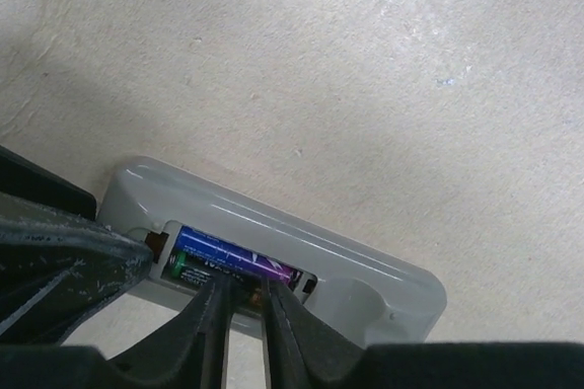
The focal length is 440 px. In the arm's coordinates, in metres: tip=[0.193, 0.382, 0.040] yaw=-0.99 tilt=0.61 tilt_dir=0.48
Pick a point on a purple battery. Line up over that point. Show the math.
Purple battery: at (200, 244)
Going straight down, the gripper lands at: (245, 278)
Error right in the picture ≈ -0.015 m
Error up in the picture ≈ 0.013 m
Picture right, in the arm's axes = (cos(yaw), sin(yaw)) = (cos(-0.99), sin(-0.99)) = (0.549, -0.836)
Picture up, in the arm's axes = (-sin(yaw), cos(yaw)) = (0.836, 0.549)
Move = error right × picture right + error up × picture up = -0.015 × (0.549, -0.836) + 0.013 × (0.836, 0.549) = (0.003, 0.020) m
New position = tip + move = (0.193, 0.382) + (0.003, 0.020) = (0.196, 0.402) m
Length of the move = √(0.003² + 0.020²) = 0.02022 m
Already lined up (within 0.02 m)? 0.02022 ≥ 0.02, so no
